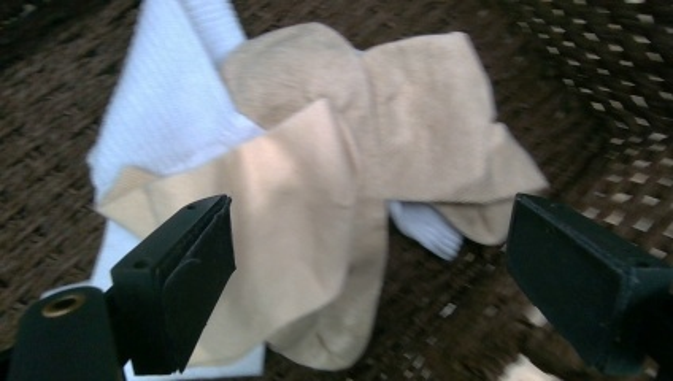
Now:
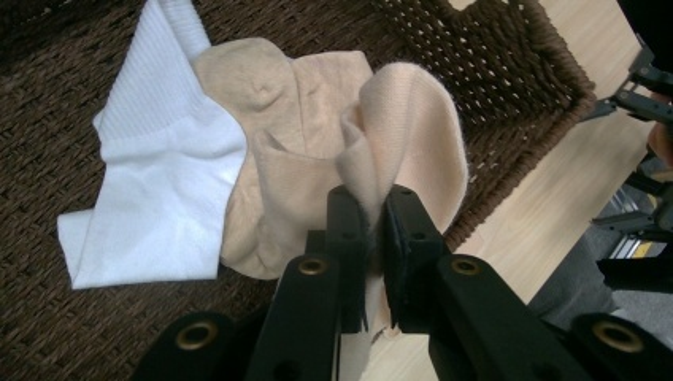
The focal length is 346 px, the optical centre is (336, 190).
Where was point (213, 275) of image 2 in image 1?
[256, 370]
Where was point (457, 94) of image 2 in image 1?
[598, 87]
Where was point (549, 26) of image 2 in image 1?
out of view
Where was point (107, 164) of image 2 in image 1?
[108, 217]
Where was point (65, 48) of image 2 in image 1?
[53, 58]
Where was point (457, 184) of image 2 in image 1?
out of view
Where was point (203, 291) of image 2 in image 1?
out of view
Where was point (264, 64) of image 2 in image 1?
[322, 61]
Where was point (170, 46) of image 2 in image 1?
[186, 44]
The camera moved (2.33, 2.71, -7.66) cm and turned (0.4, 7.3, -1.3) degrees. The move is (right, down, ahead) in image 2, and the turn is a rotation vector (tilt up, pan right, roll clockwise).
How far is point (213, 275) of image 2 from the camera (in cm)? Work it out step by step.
Match in image 1: (256, 370)
Lens distortion: small
With the camera's turn undone = (256, 370) rotated by (-0.4, -7.3, 1.3) degrees = (203, 378)
Disparity in y = 378 - 275 = 103 px
Pixels from centre = 378 - 190 = 188 px
Depth = (focal length * move down - pixels from centre * move ahead) / disparity = (346 * 2.71 - 188 * (-7.66)) / 103 = (937.66 - (-1440.08)) / 103 = 2377.74 / 103 = 23.1 cm
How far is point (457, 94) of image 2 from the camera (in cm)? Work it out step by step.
Match in image 1: (598, 87)
Lens distortion: small
With the camera's turn undone = (598, 87) rotated by (-0.4, -7.3, 1.3) degrees = (536, 103)
Disparity in x = 536 - 457 = 79 px
Pixels from centre = 536 - 336 = 200 px
Depth = (focal length * move right - pixels from centre * move ahead) / disparity = (346 * 2.33 - 200 * (-7.66)) / 79 = (806.18 - (-1532)) / 79 = 2338.18 / 79 = 29.6 cm
